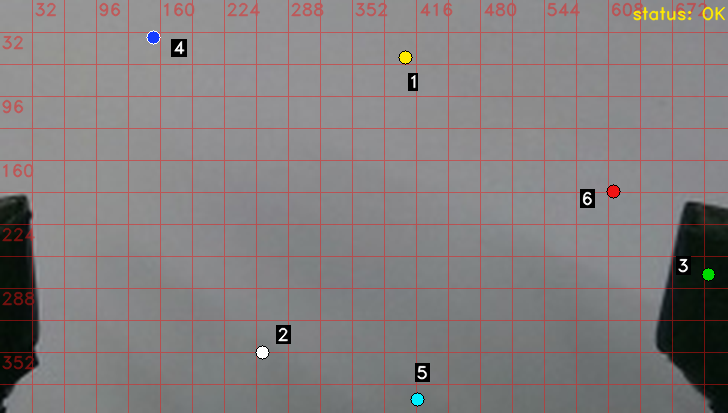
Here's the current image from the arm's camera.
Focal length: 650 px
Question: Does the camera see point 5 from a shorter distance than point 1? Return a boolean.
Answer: true

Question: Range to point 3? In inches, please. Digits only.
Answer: 3.4

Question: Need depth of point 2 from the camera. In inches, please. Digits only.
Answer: 5.5

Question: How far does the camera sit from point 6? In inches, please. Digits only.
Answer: 6.6

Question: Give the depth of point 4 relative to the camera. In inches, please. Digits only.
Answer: 8.2

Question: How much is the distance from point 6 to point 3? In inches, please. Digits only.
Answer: 3.3

